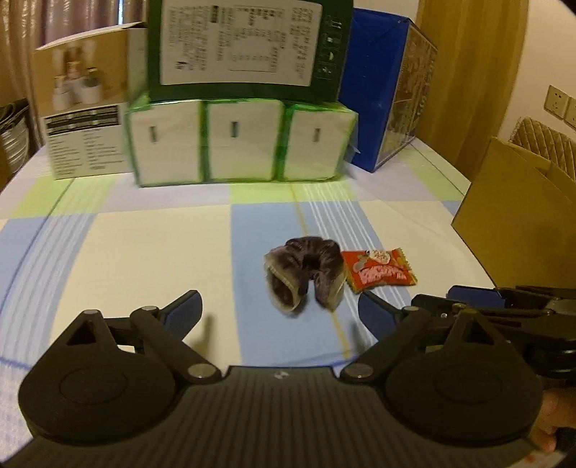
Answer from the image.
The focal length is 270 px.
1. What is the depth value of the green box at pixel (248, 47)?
About 21.2 centimetres.
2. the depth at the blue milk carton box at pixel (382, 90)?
About 29.7 centimetres.
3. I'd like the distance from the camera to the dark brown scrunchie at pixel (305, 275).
About 17.8 centimetres.
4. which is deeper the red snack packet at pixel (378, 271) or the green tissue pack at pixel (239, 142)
The green tissue pack.
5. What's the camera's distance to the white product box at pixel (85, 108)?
About 22.4 centimetres.
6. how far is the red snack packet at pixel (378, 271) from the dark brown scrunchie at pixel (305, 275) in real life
About 7.1 centimetres.
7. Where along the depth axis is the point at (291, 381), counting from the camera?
About 5.7 centimetres.
